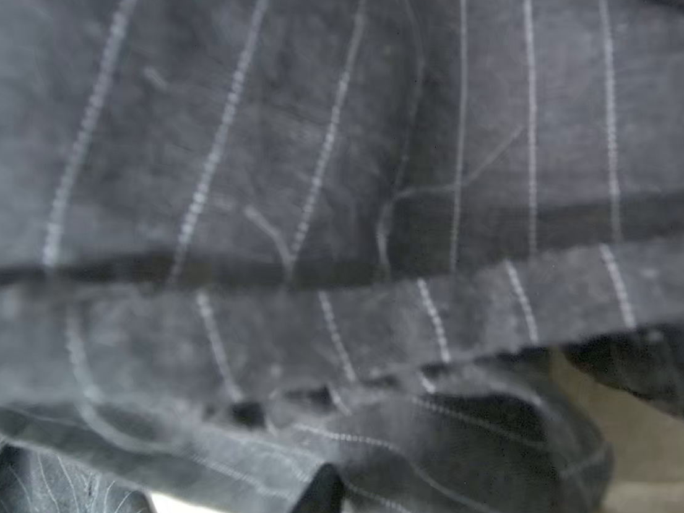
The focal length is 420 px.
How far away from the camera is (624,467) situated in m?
0.079

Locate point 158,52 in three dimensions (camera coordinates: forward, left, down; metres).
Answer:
(0.058, 0.022, -0.024)

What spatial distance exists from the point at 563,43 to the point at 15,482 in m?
0.385

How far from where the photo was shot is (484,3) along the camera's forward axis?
0.247 feet

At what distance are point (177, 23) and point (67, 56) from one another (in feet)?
0.042

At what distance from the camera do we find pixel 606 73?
6.5 cm

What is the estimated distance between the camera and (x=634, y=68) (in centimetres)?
6.3

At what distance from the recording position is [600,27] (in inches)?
2.59

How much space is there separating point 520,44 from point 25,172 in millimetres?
76

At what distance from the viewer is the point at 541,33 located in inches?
2.78

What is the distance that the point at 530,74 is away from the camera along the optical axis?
0.071m

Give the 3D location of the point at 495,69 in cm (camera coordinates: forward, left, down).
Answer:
(7.4, -2.9, -3.3)

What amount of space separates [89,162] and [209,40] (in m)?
0.020

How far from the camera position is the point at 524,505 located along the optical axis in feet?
0.239

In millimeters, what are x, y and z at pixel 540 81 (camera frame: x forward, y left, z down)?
(70, -36, -30)

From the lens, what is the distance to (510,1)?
0.073m

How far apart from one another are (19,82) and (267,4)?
0.030 meters
